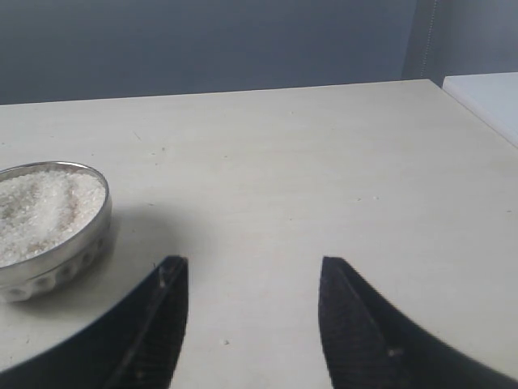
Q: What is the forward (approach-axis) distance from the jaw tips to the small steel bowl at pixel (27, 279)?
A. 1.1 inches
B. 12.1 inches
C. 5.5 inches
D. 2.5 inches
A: C.
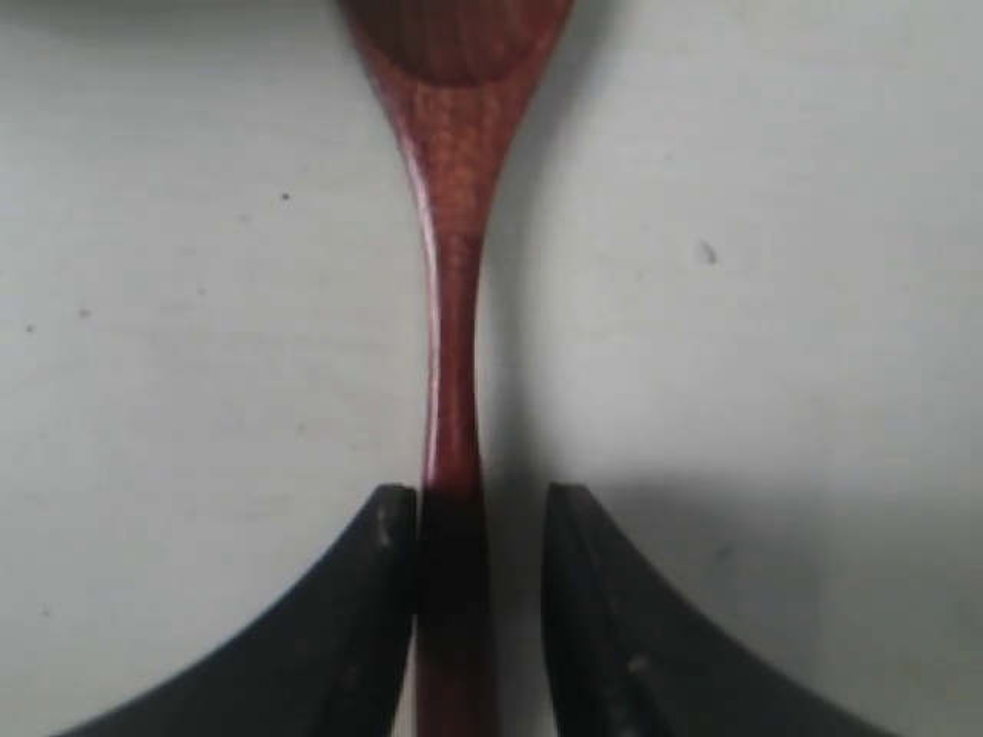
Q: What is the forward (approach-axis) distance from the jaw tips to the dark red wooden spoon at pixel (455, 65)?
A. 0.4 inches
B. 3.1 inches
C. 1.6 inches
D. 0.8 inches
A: D.
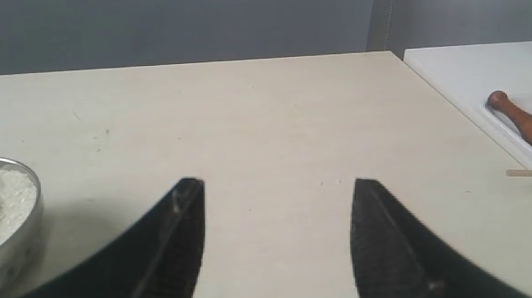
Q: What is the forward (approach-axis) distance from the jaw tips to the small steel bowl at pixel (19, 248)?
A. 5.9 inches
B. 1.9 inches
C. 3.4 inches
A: A.
